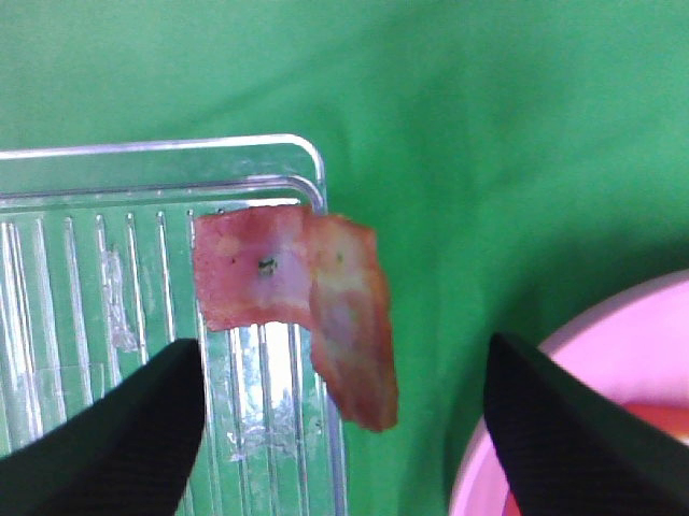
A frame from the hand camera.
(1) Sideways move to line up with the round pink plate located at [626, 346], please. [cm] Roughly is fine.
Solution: Should be 10 centimeters to the right.
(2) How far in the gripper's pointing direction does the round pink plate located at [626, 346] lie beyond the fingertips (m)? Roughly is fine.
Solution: Close to 0.06 meters.
